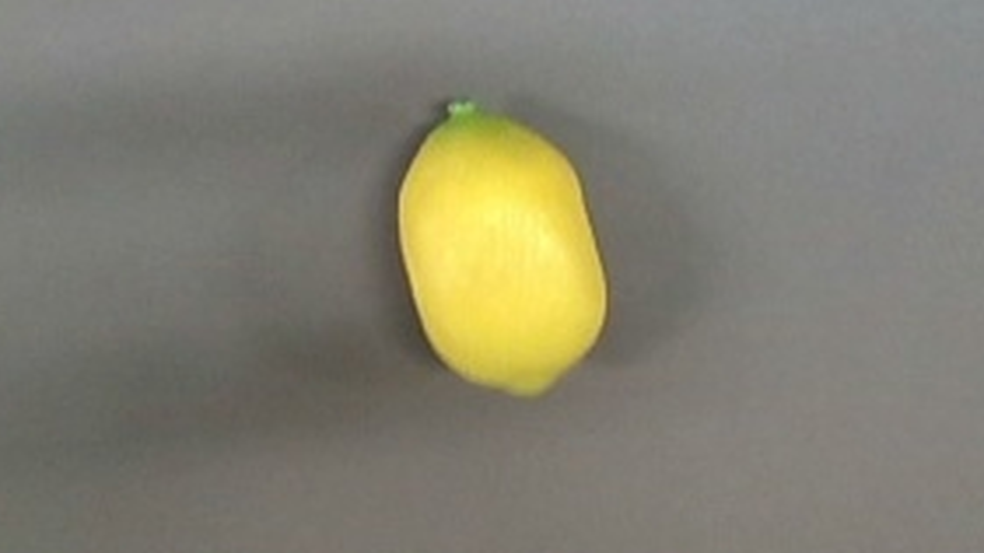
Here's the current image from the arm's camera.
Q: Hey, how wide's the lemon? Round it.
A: about 6cm
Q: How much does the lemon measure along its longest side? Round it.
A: about 10cm
